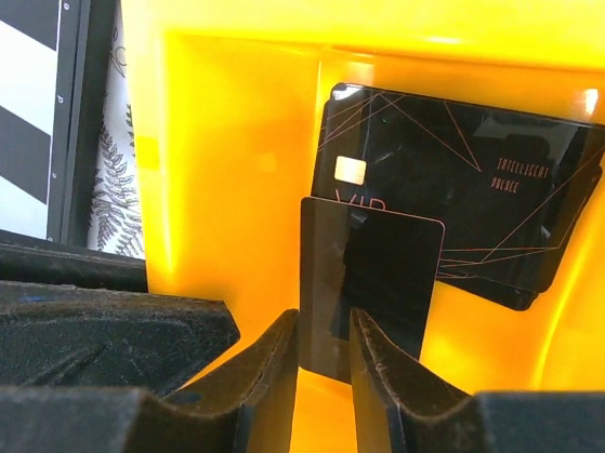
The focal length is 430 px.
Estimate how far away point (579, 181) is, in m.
0.126
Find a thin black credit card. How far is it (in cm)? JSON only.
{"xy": [508, 177], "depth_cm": 13.2}
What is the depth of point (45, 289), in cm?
8.5
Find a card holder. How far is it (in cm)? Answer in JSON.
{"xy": [368, 260], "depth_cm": 15.9}
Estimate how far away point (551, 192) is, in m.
0.129
